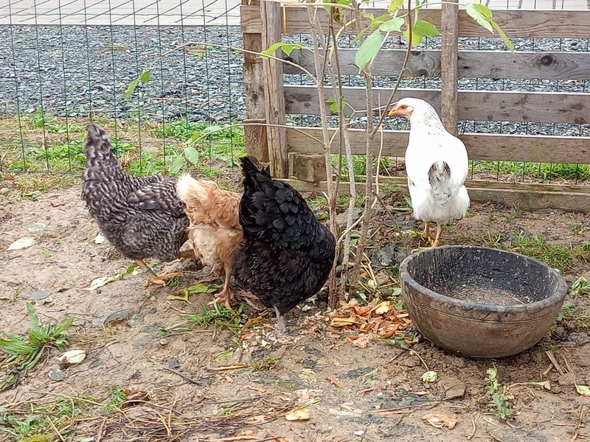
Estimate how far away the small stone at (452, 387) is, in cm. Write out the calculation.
Endpoints: (442, 387), (466, 387)
Physical span ≈ 11.9 cm
Apparent span = 466 − 442 = 24 px
Focal length ≈ 670 px
Depth = focal length × physical span ÷ apparent span = 670 × 11.9 ÷ 24 = 332.2 cm
